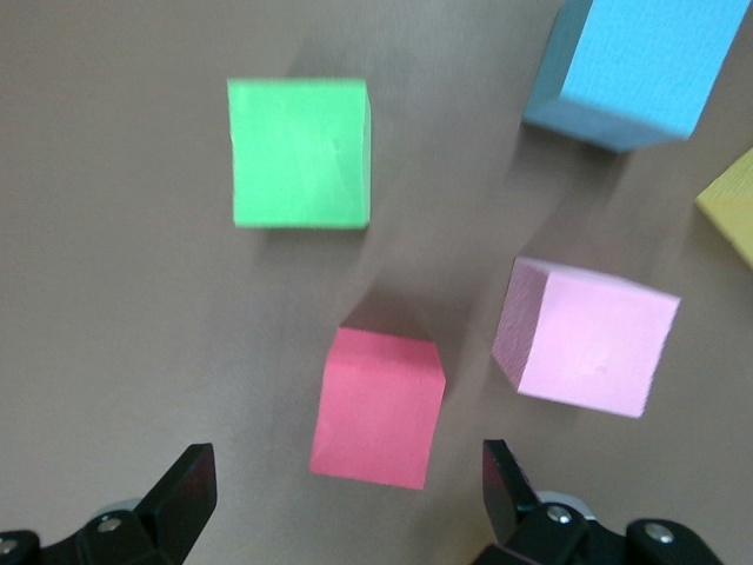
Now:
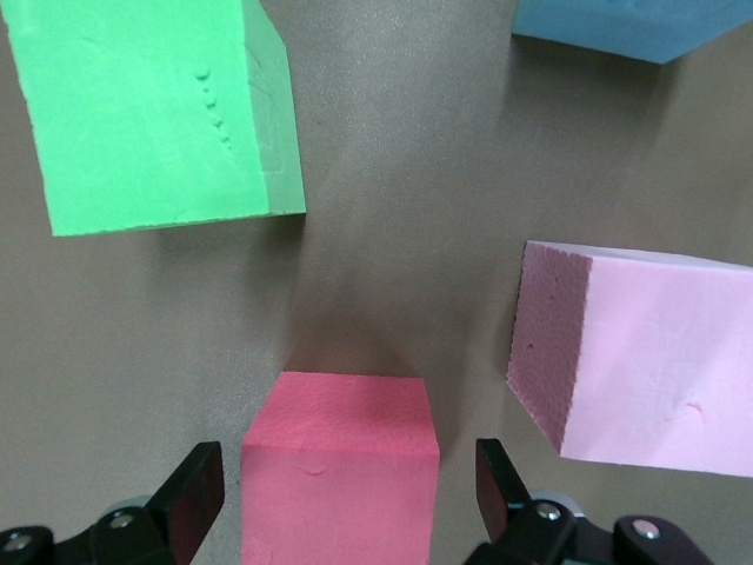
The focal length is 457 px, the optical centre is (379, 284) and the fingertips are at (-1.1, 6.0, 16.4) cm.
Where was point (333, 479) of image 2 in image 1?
[378, 391]
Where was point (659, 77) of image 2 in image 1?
[616, 159]
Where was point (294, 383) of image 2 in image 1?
[350, 334]
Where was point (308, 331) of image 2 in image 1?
[360, 301]
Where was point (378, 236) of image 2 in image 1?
[416, 242]
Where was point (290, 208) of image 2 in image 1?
[366, 220]
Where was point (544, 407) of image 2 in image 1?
[513, 364]
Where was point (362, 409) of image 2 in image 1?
[397, 353]
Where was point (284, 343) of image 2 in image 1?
[342, 307]
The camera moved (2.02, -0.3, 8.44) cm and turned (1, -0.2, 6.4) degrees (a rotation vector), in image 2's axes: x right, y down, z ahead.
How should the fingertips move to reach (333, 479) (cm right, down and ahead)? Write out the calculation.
Same point in image 1: (378, 391)
Lens distortion: small
Corrected for the turn = (378, 391) rotated by (-1, 0.2, -6.4) degrees = (392, 399)
Disparity in y = 399 - 479 = -80 px
Pixels from centre = 399 - 284 = 115 px
Depth = (focal length * move down - pixels from centre * move ahead) / disparity = (457 * (-0.3) - 115 * 8.44) / (-80) = (-137.1 - 970.6) / (-80) = -1107.7 / (-80) = 13.8 cm
Right of the camera = (x - centre x) * depth / focal length = (333 - 379) * 13.8 / 457 = -1.4 cm
Down from the camera = (y - centre y) * depth / focal length = (479 - 284) * 13.8 / 457 = 5.9 cm
From the fingertips = (right, down, depth) - fingertips = (-1.4, 5.9, 13.8) - (-1.1, 6.0, 16.4) = (-0.3, -0.1, -2.6) cm
Is that point where the fingertips would close? yes
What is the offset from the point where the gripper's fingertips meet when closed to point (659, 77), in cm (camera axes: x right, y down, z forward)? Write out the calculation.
Same point in image 1: (616, 159)
Lens distortion: small
Corrected for the turn = (616, 159) rotated by (-1, 0.2, -6.4) degrees = (602, 142)
Disparity in y = 142 - 77 = 65 px
Pixels from centre = 142 - 284 = -142 px
Depth = (focal length * move down - pixels from centre * move ahead) / disparity = (457 * (-0.3) - (-142) * 8.44) / 65 = (-137.1 - (-1198.48)) / 65 = 1061.38 / 65 = 16.3 cm
Right of the camera ≈ 10.1 cm
Down from the camera ≈ -7.5 cm
From the fingertips = (right, down, depth) - fingertips = (10.1, -7.5, 16.3) - (-1.1, 6.0, 16.4) = (11.2, -13.5, -0.1) cm
Is that point where the fingertips would close? no
